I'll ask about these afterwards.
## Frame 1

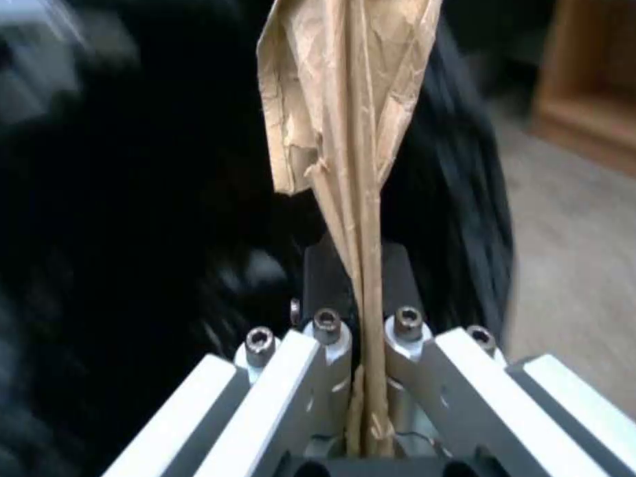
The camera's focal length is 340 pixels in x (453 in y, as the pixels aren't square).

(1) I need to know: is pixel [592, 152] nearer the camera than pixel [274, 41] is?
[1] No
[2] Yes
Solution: 1
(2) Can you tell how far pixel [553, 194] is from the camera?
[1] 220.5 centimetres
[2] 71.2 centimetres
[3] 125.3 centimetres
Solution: 2
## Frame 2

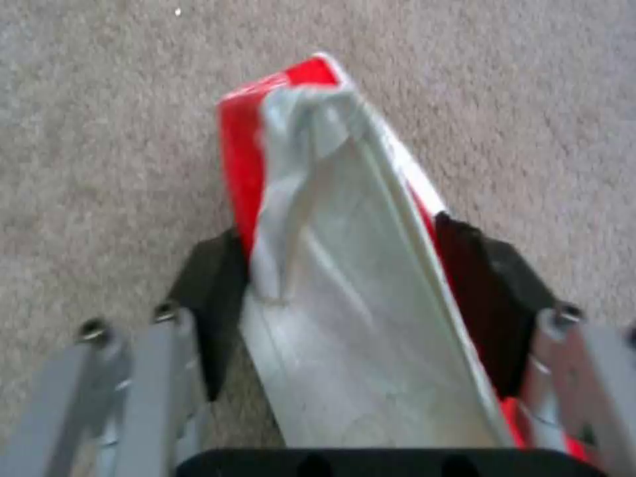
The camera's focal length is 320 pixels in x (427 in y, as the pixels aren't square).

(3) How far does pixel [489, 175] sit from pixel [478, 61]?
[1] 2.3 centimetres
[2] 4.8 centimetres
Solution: 2
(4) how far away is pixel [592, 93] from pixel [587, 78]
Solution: 0.8 centimetres
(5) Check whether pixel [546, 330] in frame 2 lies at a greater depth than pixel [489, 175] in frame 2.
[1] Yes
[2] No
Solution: 2
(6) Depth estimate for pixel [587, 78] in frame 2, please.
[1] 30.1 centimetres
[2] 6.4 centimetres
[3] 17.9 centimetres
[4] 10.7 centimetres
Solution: 3
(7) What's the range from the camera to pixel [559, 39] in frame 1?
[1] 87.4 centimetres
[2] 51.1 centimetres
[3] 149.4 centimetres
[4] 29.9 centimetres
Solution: 1
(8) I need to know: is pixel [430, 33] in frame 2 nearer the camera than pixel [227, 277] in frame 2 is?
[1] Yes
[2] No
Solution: 2
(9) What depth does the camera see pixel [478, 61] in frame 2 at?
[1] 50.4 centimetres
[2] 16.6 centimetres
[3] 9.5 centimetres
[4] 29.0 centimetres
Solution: 2
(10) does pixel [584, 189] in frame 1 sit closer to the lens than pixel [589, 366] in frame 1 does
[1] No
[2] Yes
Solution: 1
